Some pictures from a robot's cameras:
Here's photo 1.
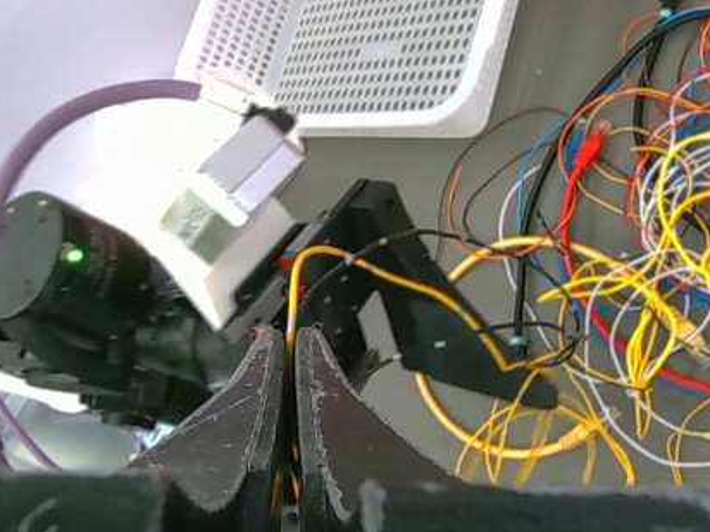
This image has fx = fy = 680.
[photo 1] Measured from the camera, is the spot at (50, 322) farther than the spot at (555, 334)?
No.

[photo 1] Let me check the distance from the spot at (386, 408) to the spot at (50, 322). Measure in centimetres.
34.5

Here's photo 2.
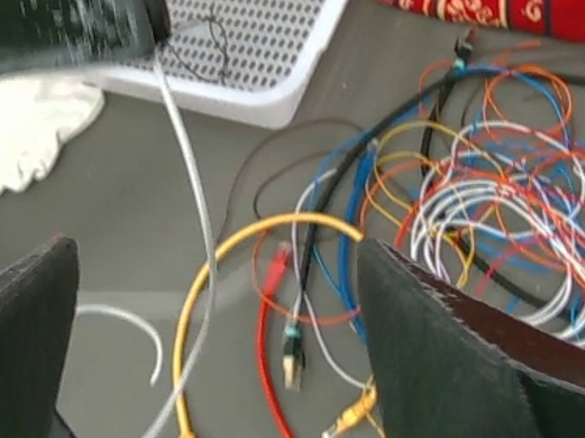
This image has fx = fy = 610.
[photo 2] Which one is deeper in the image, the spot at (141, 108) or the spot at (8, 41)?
spot at (141, 108)

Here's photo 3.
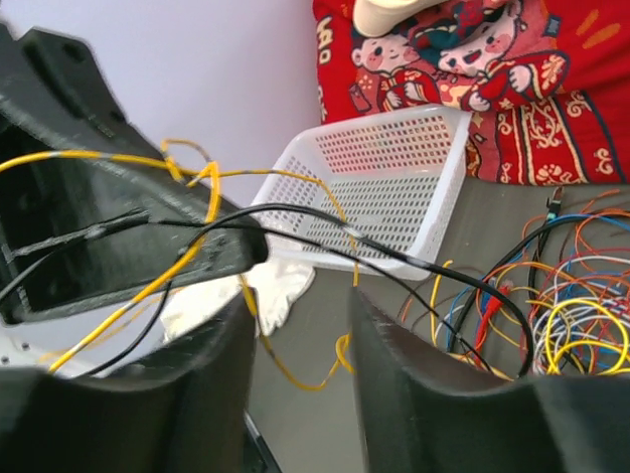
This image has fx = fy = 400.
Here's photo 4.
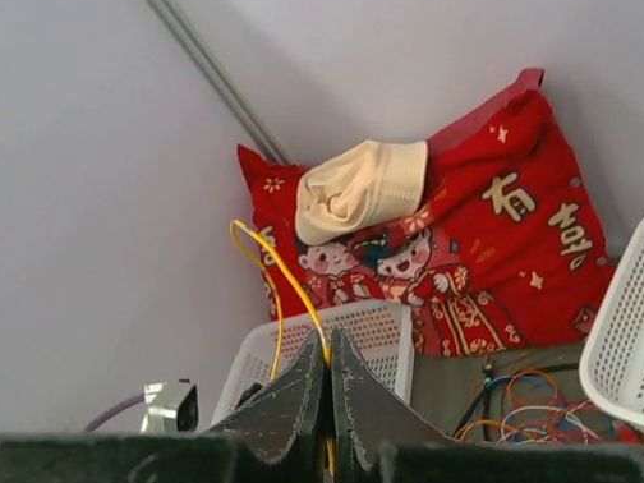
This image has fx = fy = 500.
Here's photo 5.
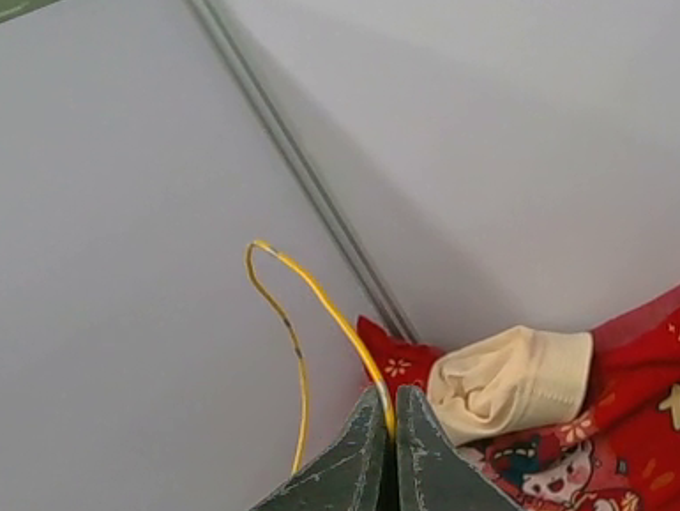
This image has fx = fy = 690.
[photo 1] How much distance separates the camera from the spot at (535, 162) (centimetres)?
55.7

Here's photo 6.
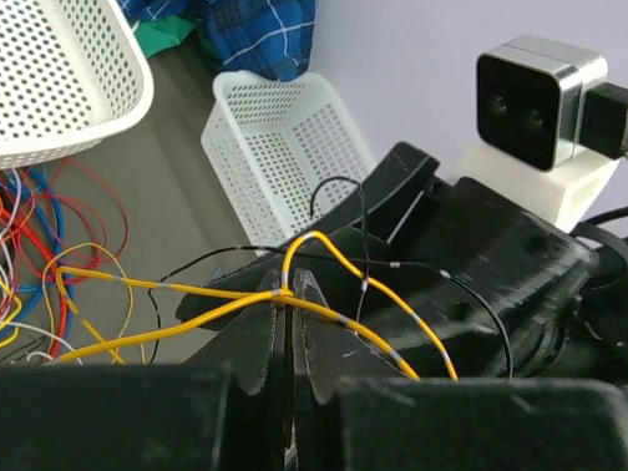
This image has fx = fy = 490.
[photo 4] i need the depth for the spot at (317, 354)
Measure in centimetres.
11.7

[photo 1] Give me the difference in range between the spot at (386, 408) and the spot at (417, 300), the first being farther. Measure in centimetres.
25.9

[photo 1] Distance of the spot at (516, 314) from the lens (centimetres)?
52.1

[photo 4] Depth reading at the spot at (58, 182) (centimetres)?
78.2

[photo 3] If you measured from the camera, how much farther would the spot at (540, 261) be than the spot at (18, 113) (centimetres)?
33.3

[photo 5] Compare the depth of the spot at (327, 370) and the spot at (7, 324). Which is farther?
spot at (327, 370)

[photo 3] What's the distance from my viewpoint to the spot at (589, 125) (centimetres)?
41.9

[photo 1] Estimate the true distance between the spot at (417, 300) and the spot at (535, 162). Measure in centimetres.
29.8

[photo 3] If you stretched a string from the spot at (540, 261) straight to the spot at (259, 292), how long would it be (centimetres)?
42.7

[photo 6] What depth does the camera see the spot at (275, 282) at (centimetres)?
13.0

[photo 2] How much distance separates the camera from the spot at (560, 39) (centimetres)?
54.4

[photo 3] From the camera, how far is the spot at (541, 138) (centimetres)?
46.5

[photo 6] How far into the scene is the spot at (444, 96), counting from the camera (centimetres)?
68.9

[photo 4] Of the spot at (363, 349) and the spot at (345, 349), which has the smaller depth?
spot at (345, 349)

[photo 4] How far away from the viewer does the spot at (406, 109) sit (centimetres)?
81.6

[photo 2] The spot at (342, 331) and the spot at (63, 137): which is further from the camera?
spot at (63, 137)

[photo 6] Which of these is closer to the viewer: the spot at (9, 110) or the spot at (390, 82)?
spot at (9, 110)

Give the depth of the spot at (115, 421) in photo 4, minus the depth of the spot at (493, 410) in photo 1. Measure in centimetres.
32.7

